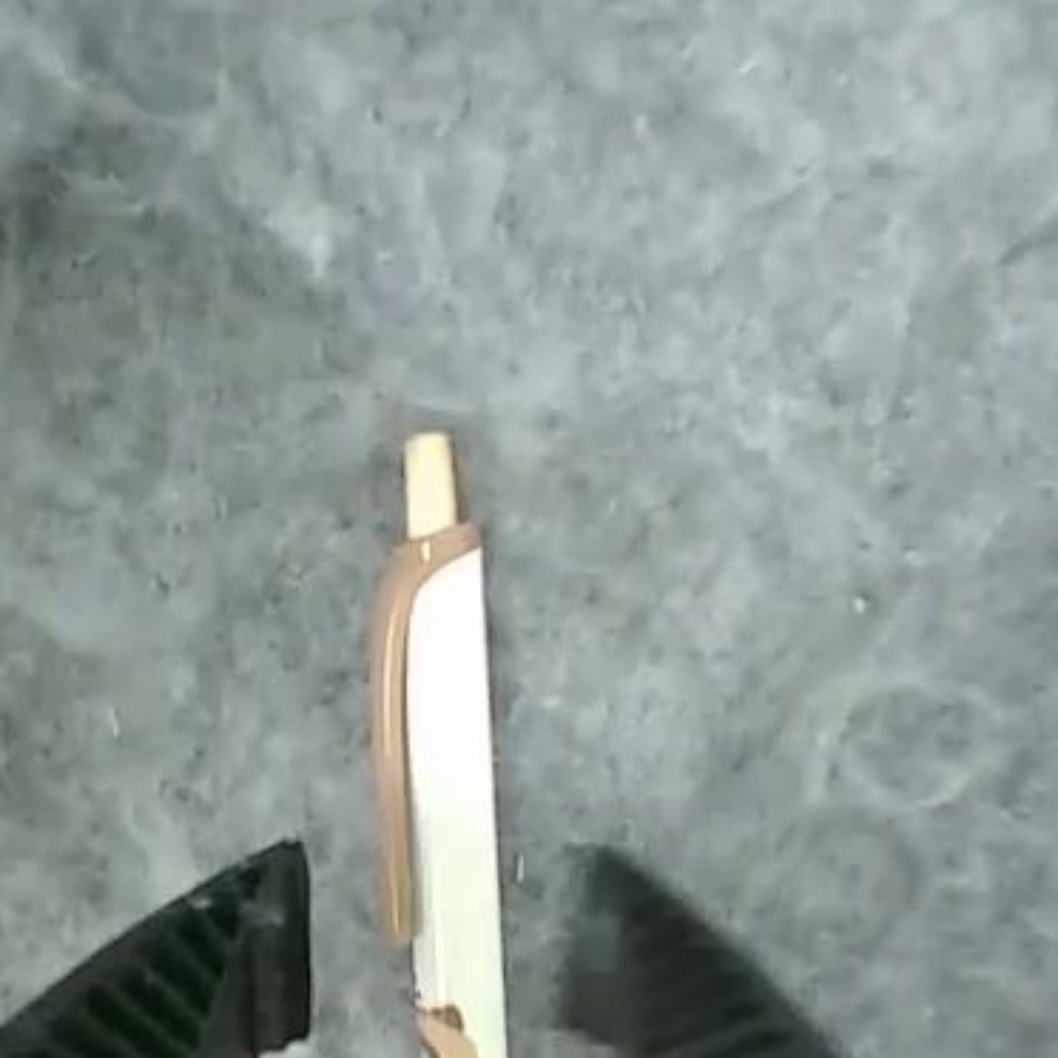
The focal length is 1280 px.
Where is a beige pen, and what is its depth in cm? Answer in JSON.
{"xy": [442, 686], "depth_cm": 14.9}
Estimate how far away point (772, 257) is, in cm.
15.4
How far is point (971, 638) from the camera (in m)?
0.16
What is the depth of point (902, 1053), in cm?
16.8
